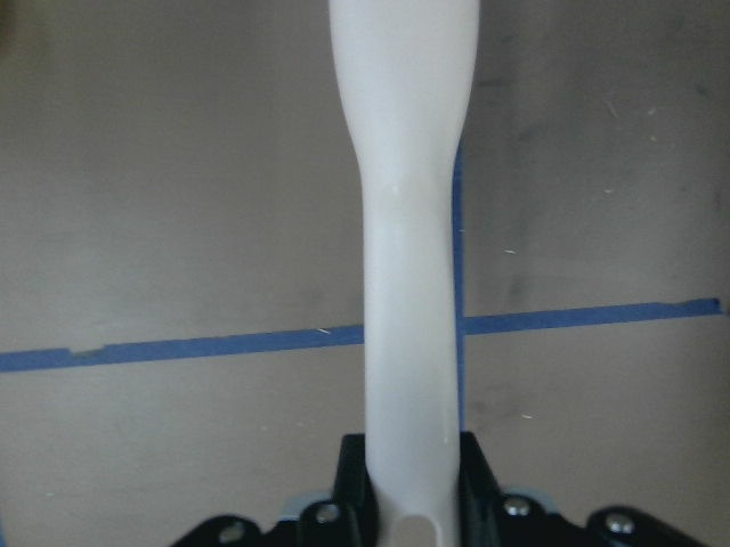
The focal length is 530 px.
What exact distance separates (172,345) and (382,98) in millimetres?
172

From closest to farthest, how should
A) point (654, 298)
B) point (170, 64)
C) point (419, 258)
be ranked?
point (419, 258), point (170, 64), point (654, 298)

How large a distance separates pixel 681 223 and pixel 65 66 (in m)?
0.302

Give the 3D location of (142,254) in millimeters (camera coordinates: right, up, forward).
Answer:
(-103, 9, 243)

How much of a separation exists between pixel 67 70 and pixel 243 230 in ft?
0.319

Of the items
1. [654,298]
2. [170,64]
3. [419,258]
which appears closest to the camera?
[419,258]

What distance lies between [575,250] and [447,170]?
6.03 inches

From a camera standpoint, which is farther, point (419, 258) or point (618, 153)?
point (618, 153)

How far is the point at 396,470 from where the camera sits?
0.136 meters

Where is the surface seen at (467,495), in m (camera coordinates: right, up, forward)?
(0.025, -0.055, 0.131)

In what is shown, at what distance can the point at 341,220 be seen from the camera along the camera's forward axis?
0.252 meters

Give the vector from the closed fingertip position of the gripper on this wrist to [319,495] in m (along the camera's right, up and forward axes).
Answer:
(-0.037, -0.062, 0.127)

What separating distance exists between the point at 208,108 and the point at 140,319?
0.103 metres

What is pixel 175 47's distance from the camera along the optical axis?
0.223m

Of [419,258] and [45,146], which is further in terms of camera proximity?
[45,146]

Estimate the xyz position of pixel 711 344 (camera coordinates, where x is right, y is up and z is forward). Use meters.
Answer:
(0.195, -0.039, 0.299)

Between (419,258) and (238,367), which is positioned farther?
(238,367)

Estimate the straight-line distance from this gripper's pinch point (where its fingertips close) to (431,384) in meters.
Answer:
0.037

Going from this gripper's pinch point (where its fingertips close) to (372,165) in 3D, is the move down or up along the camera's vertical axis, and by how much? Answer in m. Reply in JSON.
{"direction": "up", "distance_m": 0.088}

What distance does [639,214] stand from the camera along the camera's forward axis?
0.893 feet

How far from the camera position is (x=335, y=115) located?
0.239 m

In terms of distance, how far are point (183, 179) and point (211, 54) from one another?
0.055 metres

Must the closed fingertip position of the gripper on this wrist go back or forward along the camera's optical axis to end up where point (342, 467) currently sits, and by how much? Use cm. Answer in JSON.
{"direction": "back", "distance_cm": 2.4}

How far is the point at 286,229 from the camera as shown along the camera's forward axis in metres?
0.249

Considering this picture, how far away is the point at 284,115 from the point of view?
236 millimetres

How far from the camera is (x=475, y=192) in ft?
0.843

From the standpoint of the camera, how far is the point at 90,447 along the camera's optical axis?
0.865 feet
